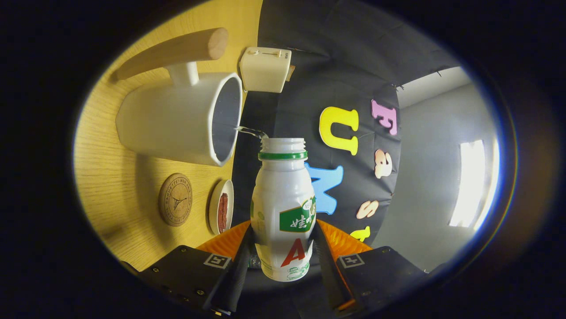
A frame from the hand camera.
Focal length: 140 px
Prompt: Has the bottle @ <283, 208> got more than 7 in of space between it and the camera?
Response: No.

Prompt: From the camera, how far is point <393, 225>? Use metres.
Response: 1.352 m.

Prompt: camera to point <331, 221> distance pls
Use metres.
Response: 0.963 m.

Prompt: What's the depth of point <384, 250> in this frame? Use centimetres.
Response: 6.3 cm.

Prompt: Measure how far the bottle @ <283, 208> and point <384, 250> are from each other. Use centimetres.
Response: 8.2 cm.

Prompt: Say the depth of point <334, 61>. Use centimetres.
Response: 93.4 cm.

